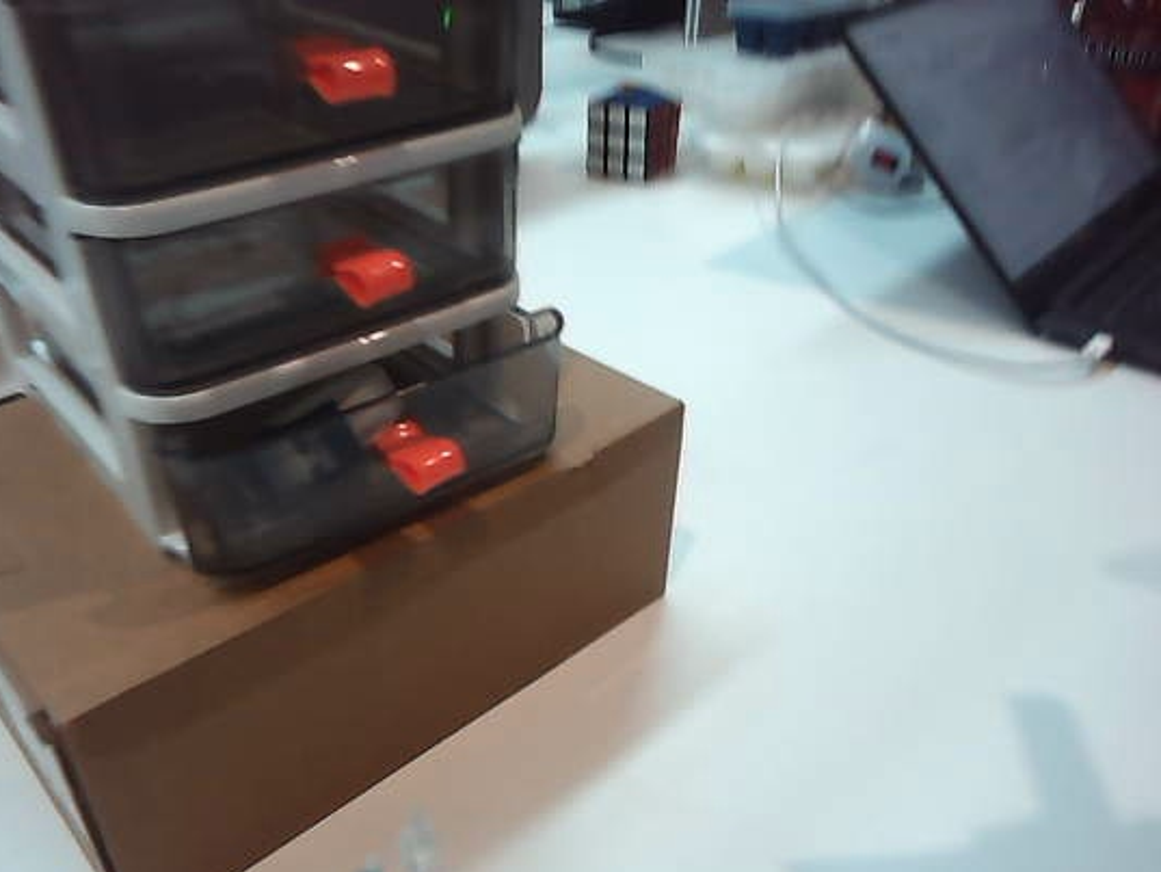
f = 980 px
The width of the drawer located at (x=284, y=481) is 4.7 centimetres.
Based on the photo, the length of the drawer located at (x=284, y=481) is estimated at 12.2 centimetres.
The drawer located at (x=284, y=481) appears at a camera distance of 27.2 centimetres.
